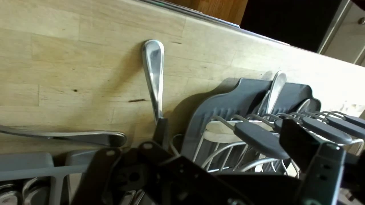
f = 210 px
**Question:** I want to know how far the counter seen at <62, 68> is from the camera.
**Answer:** 0.194 meters.

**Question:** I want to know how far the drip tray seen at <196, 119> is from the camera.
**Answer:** 0.269 meters.

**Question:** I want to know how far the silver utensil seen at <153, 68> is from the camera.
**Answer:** 0.222 meters.

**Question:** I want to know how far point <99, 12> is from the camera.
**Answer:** 0.185 meters.

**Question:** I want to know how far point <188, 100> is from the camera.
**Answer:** 0.283 meters.

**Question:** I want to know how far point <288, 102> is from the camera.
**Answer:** 0.355 meters.

